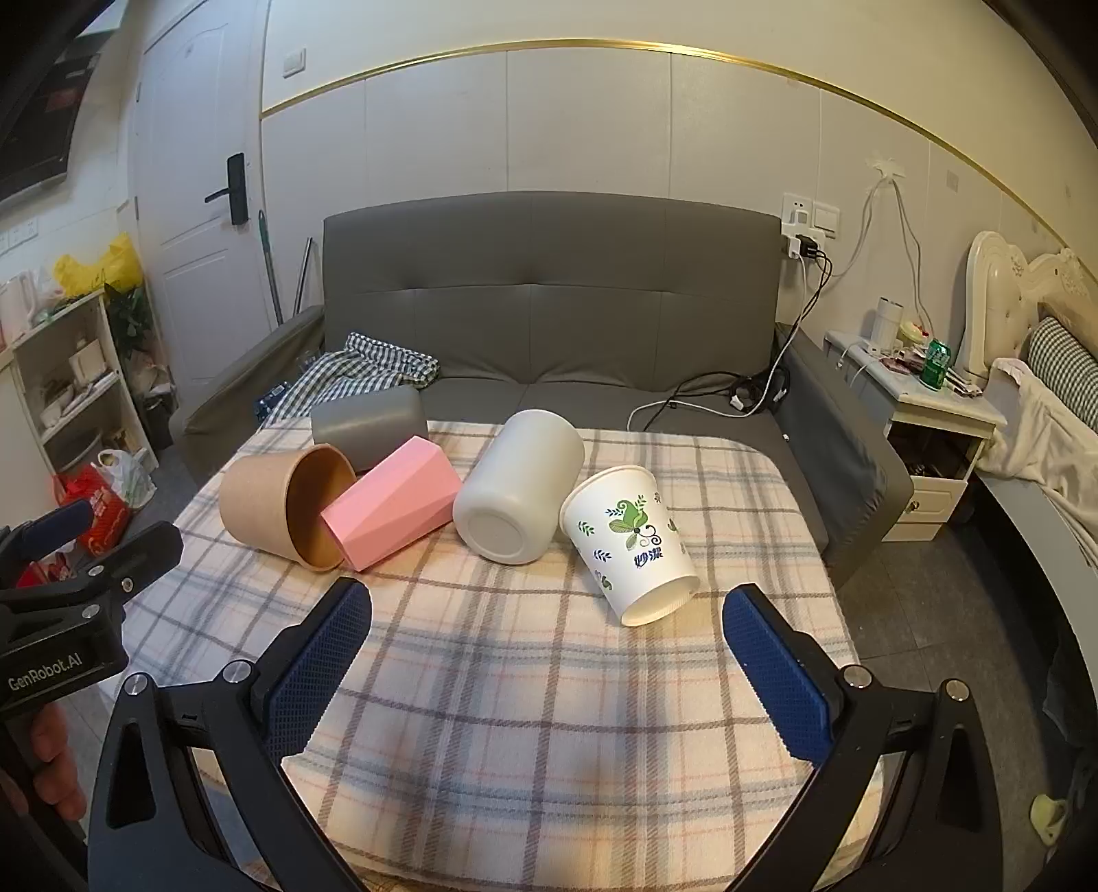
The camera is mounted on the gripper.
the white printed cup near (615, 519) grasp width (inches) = 2.2
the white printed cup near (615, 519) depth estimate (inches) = 9.5
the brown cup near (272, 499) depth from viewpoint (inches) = 9.1
